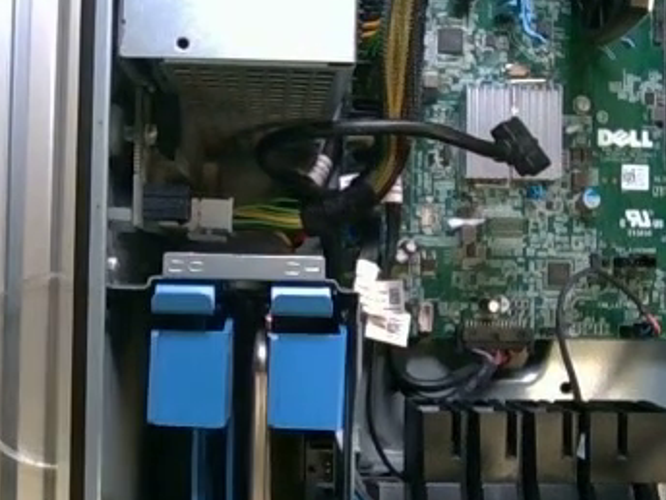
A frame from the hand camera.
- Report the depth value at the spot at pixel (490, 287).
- The spot at pixel (490, 287) sits about 35.5 cm away.
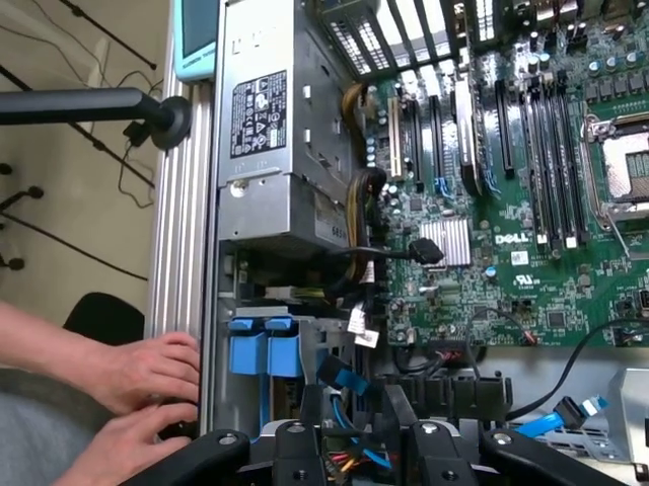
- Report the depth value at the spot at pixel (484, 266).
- The spot at pixel (484, 266) sits about 35.9 cm away.
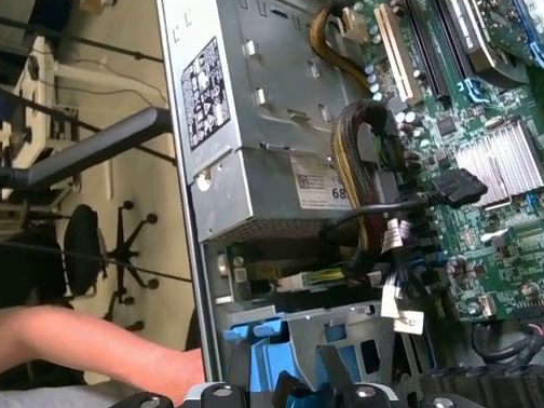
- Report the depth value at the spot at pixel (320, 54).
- The spot at pixel (320, 54) sits about 33.6 cm away.
